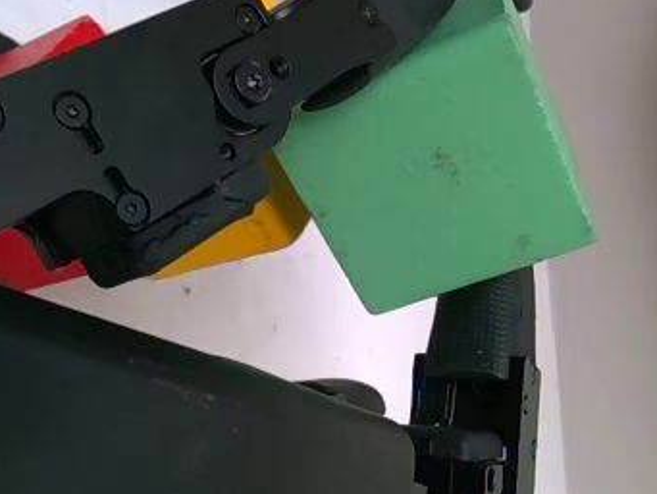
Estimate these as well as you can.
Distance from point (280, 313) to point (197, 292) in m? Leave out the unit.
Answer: 0.056
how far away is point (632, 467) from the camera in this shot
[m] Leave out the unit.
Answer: 0.757
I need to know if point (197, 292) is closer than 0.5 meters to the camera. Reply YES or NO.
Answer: YES
